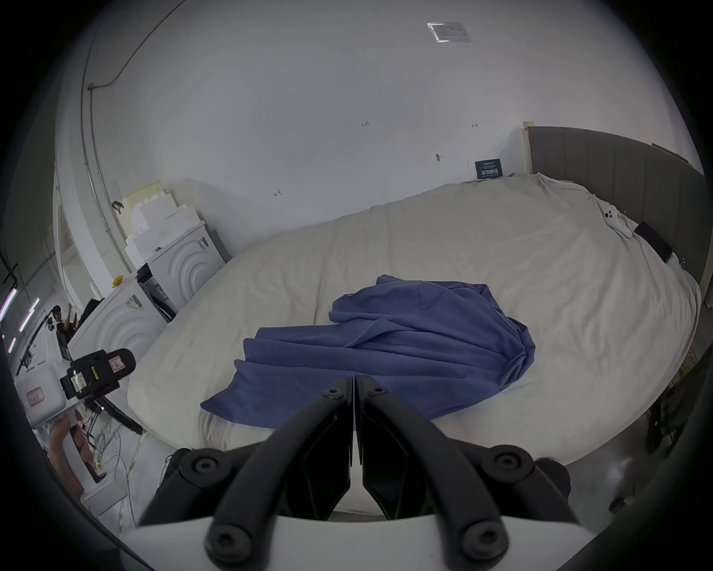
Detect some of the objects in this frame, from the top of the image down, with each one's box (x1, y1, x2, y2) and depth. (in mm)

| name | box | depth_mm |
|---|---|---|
| dark blue box | [474, 159, 503, 180] | 965 |
| white washing machine | [147, 222, 225, 310] | 994 |
| blue cloth | [201, 275, 535, 428] | 286 |

